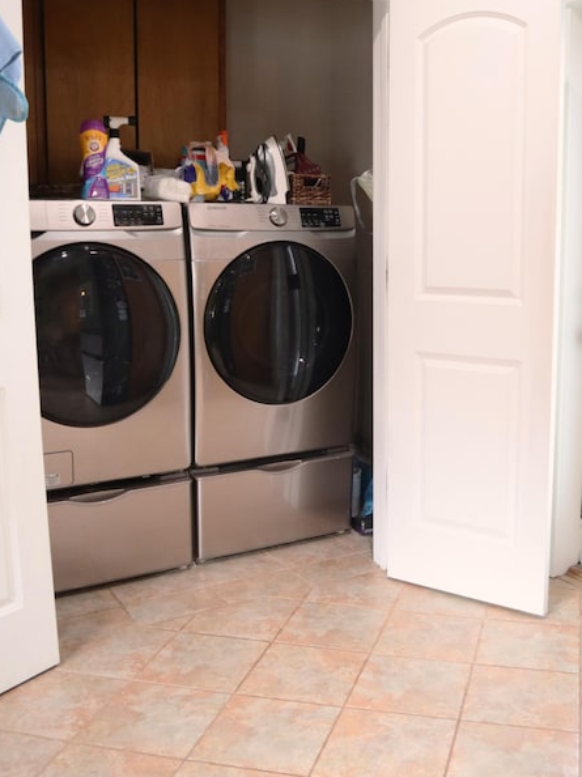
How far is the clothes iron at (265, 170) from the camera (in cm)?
316.8
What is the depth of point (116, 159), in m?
2.85
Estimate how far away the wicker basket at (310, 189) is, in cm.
326.6
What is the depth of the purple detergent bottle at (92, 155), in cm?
282.8
